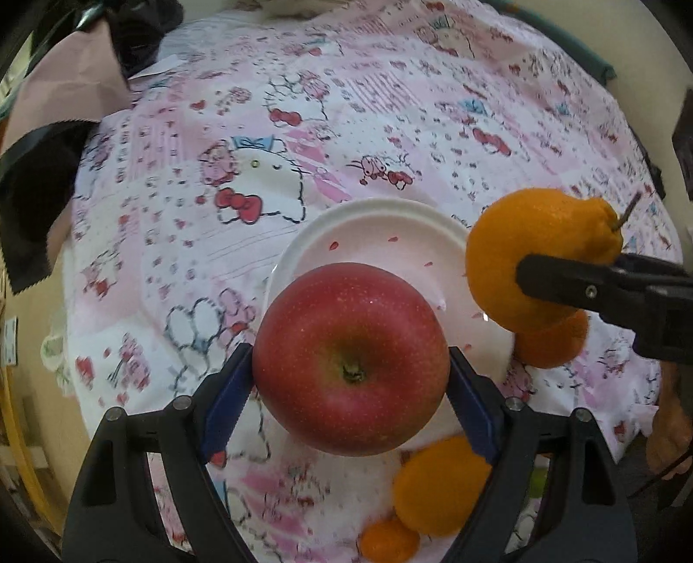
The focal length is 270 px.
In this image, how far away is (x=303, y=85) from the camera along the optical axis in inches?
12.31

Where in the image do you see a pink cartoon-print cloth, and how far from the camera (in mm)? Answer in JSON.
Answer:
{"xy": [303, 129], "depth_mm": 282}

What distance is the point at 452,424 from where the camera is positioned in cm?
16.2

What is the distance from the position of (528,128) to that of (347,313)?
1.550 ft

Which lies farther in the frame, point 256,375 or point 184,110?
point 184,110

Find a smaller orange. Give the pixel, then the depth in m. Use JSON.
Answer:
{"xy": [551, 342], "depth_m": 0.161}

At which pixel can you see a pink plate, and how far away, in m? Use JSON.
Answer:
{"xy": [390, 236], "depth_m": 0.234}

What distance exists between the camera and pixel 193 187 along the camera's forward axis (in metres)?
0.233

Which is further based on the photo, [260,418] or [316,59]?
[316,59]

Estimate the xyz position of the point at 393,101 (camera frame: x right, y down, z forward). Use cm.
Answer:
(6.7, -25.5, 31.3)

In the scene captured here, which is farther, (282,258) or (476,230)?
(282,258)

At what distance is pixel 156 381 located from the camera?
167 mm

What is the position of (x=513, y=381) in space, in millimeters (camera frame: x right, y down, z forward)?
(151, 91, 197)

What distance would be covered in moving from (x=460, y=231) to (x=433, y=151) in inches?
5.04

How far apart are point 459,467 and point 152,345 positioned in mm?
247

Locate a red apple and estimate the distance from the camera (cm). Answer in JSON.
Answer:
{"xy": [352, 358], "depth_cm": 8.1}

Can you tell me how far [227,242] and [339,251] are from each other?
9.8 cm

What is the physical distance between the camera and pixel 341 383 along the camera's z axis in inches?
3.05

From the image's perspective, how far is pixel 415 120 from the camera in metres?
0.301

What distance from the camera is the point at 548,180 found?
27.8cm

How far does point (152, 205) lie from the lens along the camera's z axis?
21.9cm
